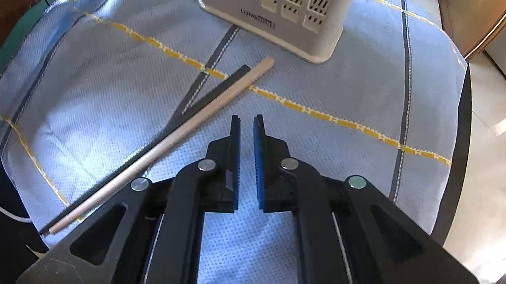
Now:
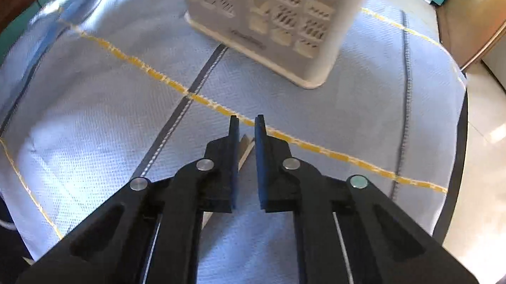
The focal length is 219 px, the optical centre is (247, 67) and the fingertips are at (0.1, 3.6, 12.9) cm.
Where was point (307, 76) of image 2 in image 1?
[313, 51]
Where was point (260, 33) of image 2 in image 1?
[270, 11]
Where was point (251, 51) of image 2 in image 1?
[262, 30]
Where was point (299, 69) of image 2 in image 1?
[306, 46]
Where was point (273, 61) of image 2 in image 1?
[282, 39]
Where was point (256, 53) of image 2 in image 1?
[266, 32]
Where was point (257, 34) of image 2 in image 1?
[268, 13]
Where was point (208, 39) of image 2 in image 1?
[220, 21]
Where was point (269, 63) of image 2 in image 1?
[278, 41]
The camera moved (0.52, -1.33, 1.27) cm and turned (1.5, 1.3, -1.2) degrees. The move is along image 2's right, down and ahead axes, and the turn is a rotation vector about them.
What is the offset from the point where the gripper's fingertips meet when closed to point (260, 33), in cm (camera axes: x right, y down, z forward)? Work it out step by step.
Same point in image 1: (270, 11)
Lens distortion: too large to triangulate
Depth by eye ~ 13.7 cm
Right of the camera = (x - centre x) * depth / focal length = (260 - 247) * 13.7 / 219 = 0.8 cm
Down from the camera = (y - centre y) * depth / focal length = (33 - 67) * 13.7 / 219 = -2.1 cm
Offset = (right, down, depth) - fingertips = (0.8, -2.1, 13.7) - (0.1, 3.6, 12.9) = (0.7, -5.7, 0.8) cm
Is that point where the fingertips would close? no
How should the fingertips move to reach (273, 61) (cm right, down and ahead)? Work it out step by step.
Same point in image 1: (282, 39)
Lens distortion: too large to triangulate
Depth by eye ~ 15.1 cm
Right of the camera = (x - centre x) * depth / focal length = (273 - 247) * 15.1 / 219 = 1.8 cm
Down from the camera = (y - centre y) * depth / focal length = (61 - 67) * 15.1 / 219 = -0.4 cm
Offset = (right, down, depth) - fingertips = (1.8, -0.4, 15.1) - (0.1, 3.6, 12.9) = (1.7, -4.0, 2.2) cm
Is that point where the fingertips would close? no
